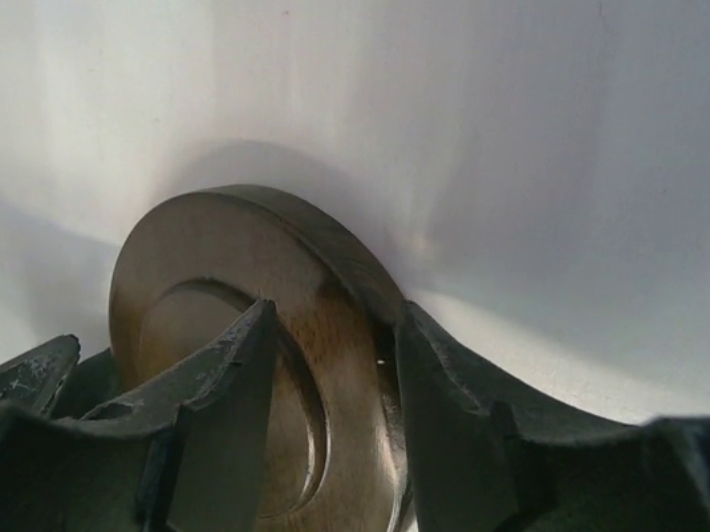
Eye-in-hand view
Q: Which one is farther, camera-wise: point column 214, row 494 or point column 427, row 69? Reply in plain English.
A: Between point column 214, row 494 and point column 427, row 69, the one lying at greater depth is point column 427, row 69.
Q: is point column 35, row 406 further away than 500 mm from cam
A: No.
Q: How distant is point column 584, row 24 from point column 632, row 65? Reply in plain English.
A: The straight-line distance between point column 632, row 65 and point column 584, row 24 is 15 mm.
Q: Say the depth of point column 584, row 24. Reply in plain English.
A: The range from the camera to point column 584, row 24 is 121 mm.
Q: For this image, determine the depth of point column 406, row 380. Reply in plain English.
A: Point column 406, row 380 has a depth from the camera of 124 mm.
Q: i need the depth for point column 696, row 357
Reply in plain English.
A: The depth at point column 696, row 357 is 125 mm.
